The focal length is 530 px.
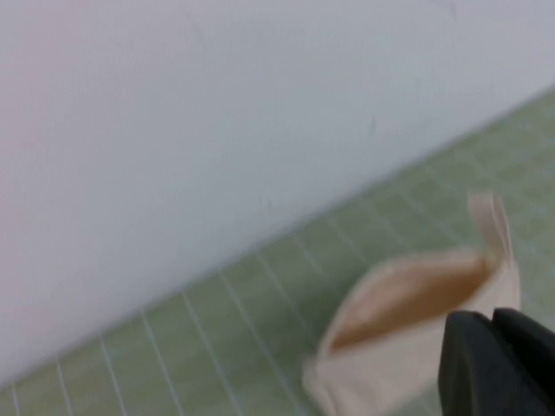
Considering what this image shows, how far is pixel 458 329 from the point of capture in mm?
102

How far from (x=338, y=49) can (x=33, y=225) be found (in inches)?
13.06

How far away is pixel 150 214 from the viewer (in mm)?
538

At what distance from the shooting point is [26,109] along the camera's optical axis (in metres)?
0.419

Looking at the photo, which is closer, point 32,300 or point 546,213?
point 32,300

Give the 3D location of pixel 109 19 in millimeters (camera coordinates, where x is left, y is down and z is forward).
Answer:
(128, -144, 412)

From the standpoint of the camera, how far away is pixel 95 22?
408 millimetres

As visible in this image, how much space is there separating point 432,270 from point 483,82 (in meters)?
0.335

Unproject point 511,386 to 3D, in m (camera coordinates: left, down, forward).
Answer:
(-0.035, 0.027, 0.081)

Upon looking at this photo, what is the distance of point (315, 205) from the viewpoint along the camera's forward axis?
2.147 feet

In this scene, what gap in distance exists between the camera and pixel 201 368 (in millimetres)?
552

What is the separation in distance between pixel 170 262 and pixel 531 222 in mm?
404

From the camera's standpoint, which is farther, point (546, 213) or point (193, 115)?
point (546, 213)

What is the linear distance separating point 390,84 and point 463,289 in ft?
0.814

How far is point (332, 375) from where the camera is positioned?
1.361ft

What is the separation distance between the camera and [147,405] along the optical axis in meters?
0.533

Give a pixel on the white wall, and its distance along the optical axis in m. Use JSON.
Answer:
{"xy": [214, 109], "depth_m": 0.502}

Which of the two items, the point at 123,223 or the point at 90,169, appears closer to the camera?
the point at 90,169
